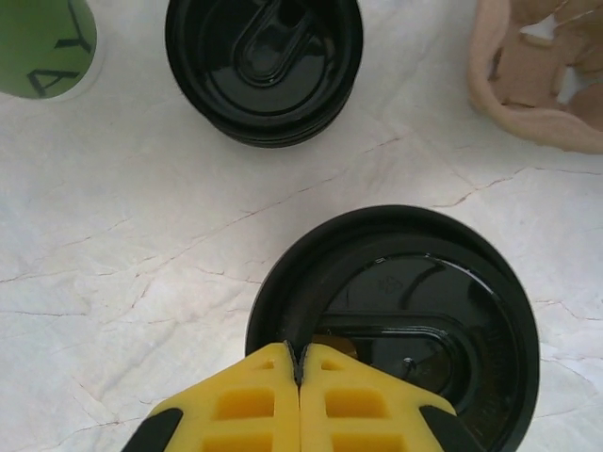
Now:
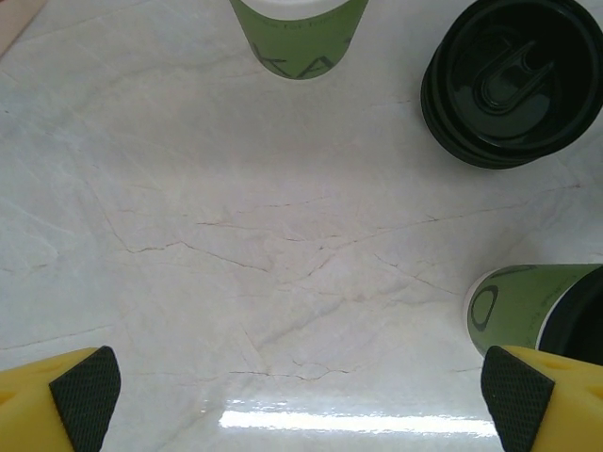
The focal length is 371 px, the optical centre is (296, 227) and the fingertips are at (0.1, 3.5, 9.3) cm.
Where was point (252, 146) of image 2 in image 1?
[31, 183]
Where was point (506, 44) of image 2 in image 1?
[256, 4]
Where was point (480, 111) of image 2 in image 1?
[250, 88]
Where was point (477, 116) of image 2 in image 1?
[249, 94]
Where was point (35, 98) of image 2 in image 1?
out of view
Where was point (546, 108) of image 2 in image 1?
[322, 65]
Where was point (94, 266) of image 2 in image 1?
out of view
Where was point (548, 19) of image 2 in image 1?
out of view
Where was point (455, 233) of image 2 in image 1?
[277, 222]
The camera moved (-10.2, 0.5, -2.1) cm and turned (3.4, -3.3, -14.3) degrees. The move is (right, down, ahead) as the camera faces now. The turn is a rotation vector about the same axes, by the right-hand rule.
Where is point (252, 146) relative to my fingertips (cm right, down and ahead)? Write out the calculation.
In image 1: (31, 183)
Lens distortion: small
Corrected for the turn = (31, 183) rotated by (-3.4, 3.3, 14.3) degrees = (79, 148)
Shift in x = 79 - 252 = -173 px
Pixels from centre = 79 - 296 = -217 px
Depth = (focal length * move right - pixels from centre * move ahead) / shift = (371 * (-10.2) - (-217) * (-2.1)) / (-173) = (-3784.2 - 455.7) / (-173) = -4239.9 / (-173) = 24.5 cm
Right of the camera = (x - centre x) * depth / focal length = (252 - 296) * 24.5 / 371 = -2.9 cm
Down from the camera = (y - centre y) * depth / focal length = (146 - 227) * 24.5 / 371 = -5.3 cm
From the fingertips = (right, down, depth) - fingertips = (-2.9, -5.3, 24.5) - (0.1, 3.5, 9.3) = (-3.0, -8.8, 15.2) cm
Would the fingertips close on that exact spot? no
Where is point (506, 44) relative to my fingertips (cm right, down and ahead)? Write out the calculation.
In image 1: (256, 4)
Lens distortion: small
Corrected for the turn = (256, 4) rotated by (-3.4, 3.3, 14.3) degrees = (330, 33)
Shift in x = 330 - 506 = -176 px
Pixels from centre = 330 - 296 = 34 px
Depth = (focal length * move right - pixels from centre * move ahead) / shift = (371 * (-10.2) - 34 * (-2.1)) / (-176) = (-3784.2 - (-71.4)) / (-176) = -3712.8 / (-176) = 21.1 cm
Right of the camera ≈ 12.1 cm
Down from the camera ≈ -10.5 cm
From the fingertips = (right, down, depth) - fingertips = (12.1, -10.5, 21.1) - (0.1, 3.5, 9.3) = (12.0, -14.0, 11.8) cm
Would the fingertips close on that exact spot? no
